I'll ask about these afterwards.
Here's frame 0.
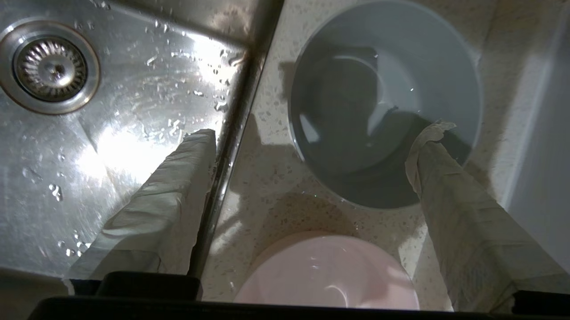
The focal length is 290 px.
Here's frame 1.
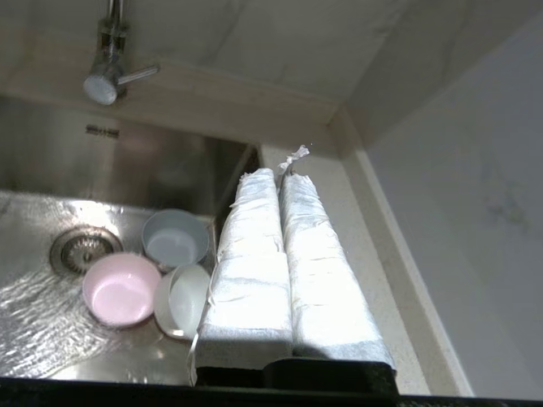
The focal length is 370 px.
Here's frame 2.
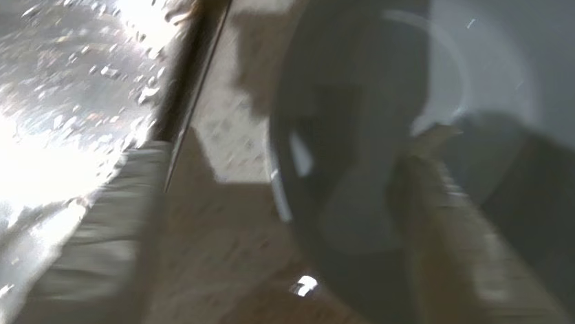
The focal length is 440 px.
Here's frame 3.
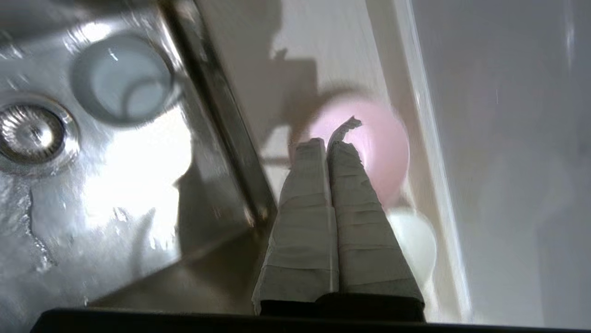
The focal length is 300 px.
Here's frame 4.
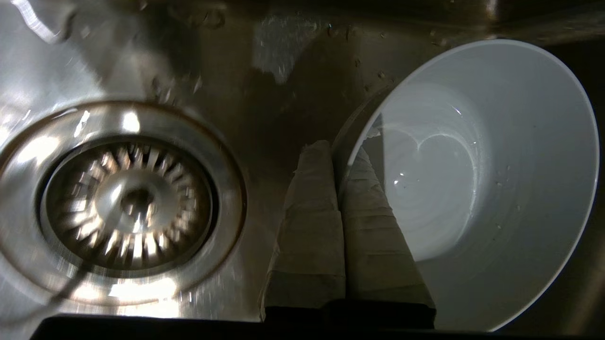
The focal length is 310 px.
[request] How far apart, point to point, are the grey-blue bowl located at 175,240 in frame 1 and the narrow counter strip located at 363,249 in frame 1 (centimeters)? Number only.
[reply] 35.0
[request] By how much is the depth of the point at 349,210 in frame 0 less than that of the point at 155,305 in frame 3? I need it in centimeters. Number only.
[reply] 23.5
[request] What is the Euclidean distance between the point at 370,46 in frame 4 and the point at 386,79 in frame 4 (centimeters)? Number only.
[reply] 3.1
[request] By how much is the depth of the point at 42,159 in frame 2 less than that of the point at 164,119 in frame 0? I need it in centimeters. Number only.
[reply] 5.6
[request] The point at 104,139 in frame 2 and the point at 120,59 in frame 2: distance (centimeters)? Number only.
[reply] 6.4
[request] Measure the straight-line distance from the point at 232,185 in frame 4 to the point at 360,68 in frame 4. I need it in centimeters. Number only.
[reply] 13.9
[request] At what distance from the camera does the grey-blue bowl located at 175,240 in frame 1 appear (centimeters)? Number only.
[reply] 69.4
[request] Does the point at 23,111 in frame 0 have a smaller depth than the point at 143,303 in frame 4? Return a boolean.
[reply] false
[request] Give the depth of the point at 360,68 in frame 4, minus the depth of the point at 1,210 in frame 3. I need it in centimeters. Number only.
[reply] -15.8
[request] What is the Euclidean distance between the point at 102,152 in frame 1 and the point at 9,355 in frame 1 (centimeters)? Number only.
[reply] 33.0
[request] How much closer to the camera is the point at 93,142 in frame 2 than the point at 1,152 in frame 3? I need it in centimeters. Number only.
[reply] 5.7
